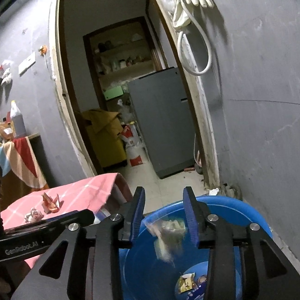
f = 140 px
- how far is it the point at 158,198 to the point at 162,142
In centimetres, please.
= 42.5
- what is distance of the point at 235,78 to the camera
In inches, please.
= 18.7
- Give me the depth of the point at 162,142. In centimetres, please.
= 111.3
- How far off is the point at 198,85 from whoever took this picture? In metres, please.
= 0.656
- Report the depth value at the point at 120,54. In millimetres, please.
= 1665
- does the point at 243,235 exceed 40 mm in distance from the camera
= yes
